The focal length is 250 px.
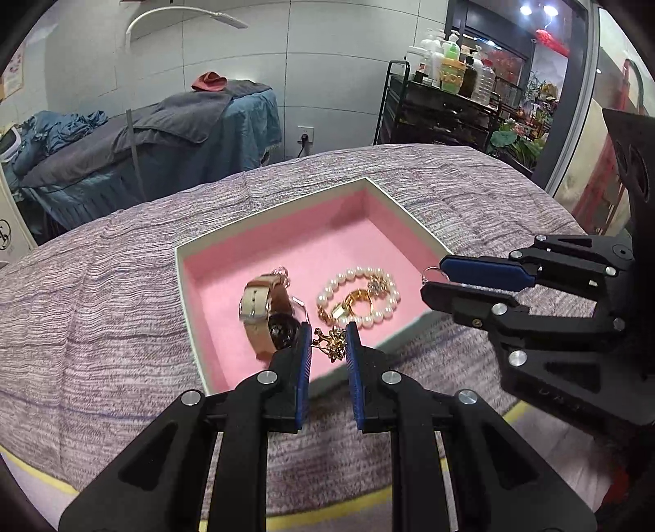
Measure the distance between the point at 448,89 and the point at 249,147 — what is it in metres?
0.685

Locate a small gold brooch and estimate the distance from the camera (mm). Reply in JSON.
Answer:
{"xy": [329, 341], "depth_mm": 121}

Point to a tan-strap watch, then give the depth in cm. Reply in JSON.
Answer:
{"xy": [262, 310], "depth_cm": 14.1}

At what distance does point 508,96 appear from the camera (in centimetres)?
289.8

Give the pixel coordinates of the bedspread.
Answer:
(102, 307)

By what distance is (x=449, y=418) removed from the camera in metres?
0.061

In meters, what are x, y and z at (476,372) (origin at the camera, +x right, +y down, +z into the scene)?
(0.121, 0.088, 0.164)

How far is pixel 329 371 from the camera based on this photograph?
128 mm

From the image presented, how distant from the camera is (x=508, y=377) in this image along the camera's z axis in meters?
0.066

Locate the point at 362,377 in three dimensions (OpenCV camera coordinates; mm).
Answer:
(13, 40, 82)

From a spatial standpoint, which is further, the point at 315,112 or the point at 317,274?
the point at 315,112

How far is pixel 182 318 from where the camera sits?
195 mm

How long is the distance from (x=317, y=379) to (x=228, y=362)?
0.087 m

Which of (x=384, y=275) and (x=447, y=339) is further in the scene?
(x=384, y=275)

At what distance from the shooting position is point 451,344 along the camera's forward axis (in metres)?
0.182

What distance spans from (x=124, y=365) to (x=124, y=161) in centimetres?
76.7

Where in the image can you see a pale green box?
(186, 286)

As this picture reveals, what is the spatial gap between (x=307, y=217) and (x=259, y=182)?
0.457 feet

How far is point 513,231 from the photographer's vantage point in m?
0.272

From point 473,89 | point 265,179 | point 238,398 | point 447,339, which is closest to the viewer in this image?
point 238,398

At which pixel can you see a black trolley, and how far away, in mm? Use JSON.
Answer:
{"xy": [442, 110], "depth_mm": 629}

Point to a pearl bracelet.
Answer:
(368, 282)

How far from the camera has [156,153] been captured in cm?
55.8
